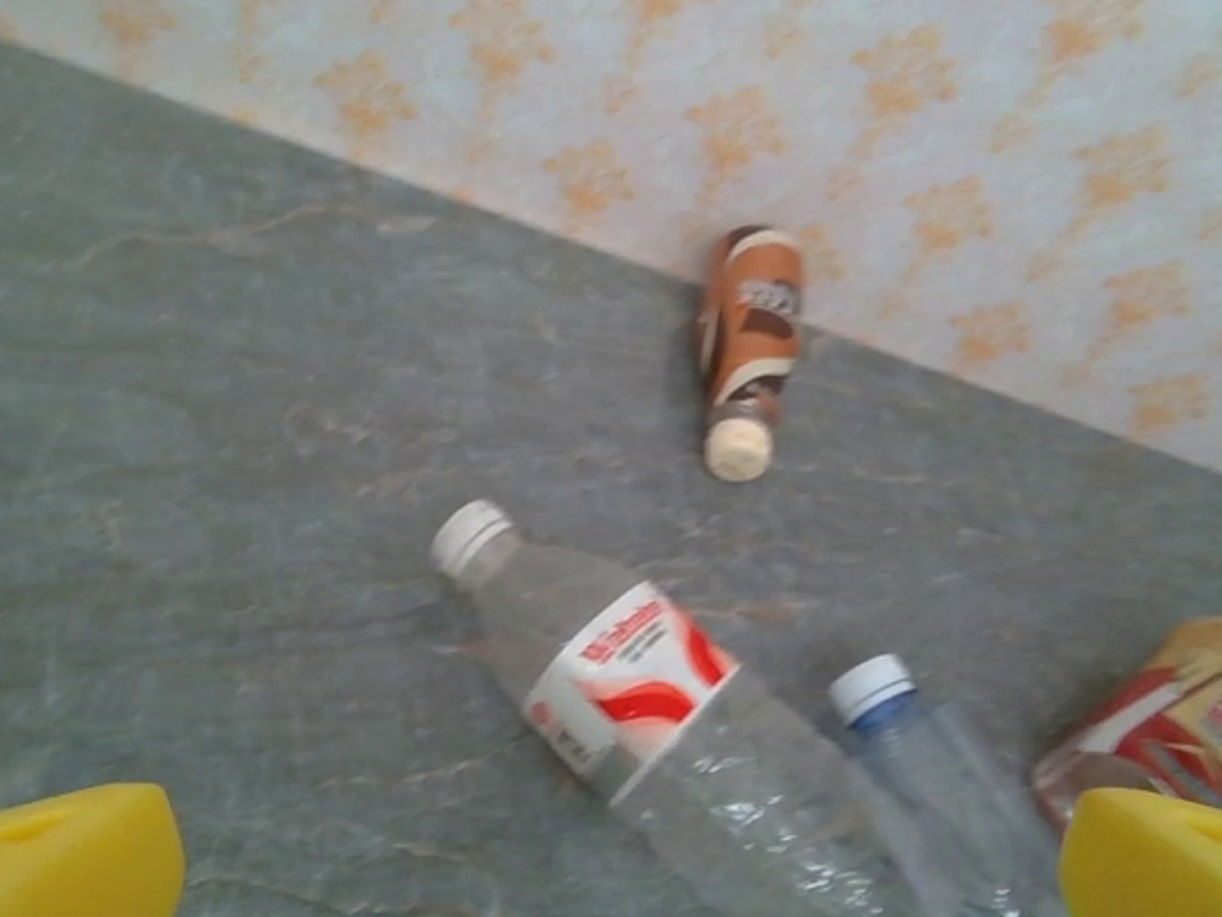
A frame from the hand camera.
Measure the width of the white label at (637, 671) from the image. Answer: 66 mm.
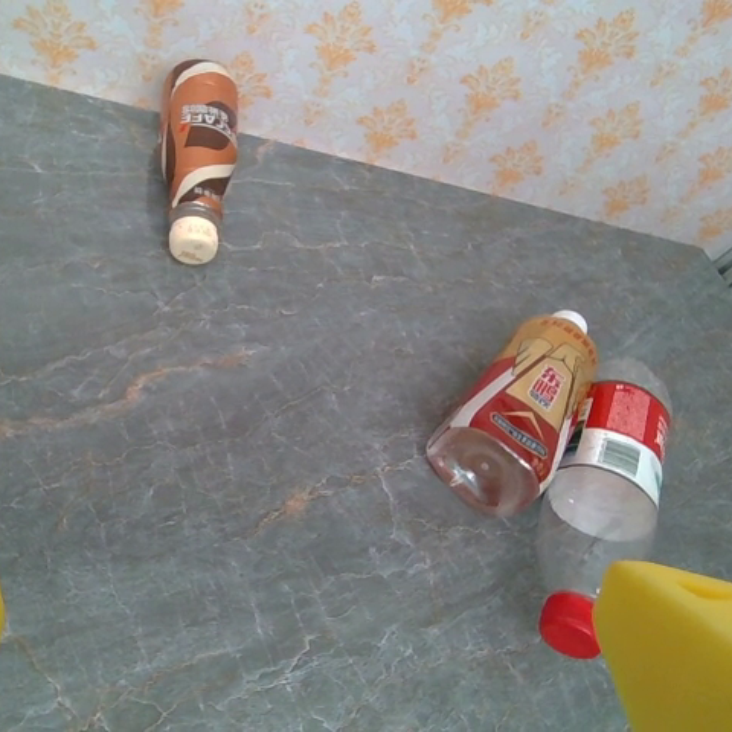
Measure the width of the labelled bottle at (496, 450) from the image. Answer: 62 mm.
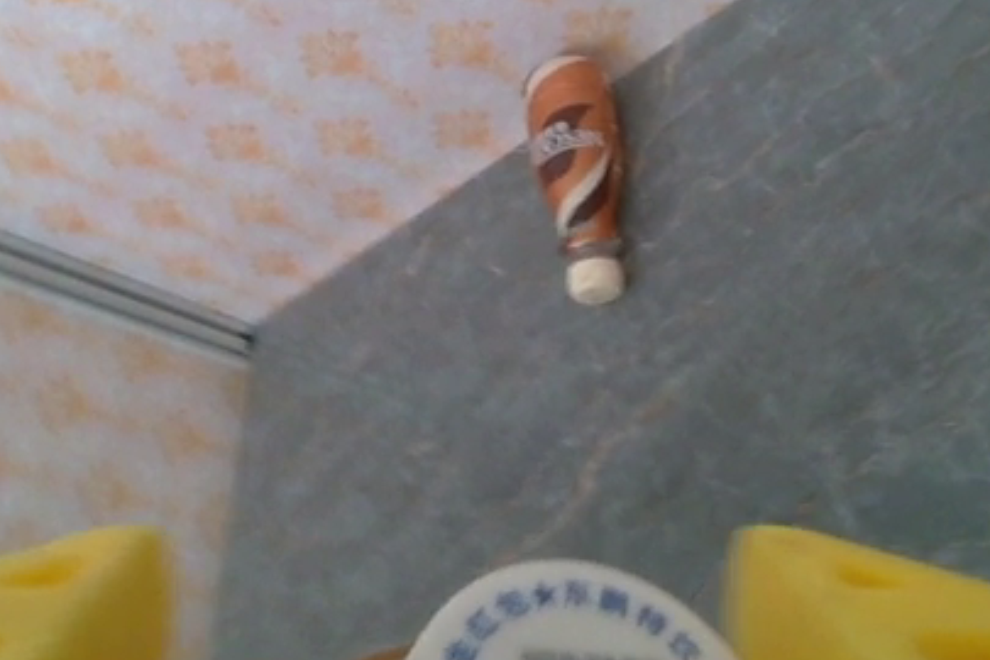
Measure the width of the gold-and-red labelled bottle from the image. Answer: 51 mm.
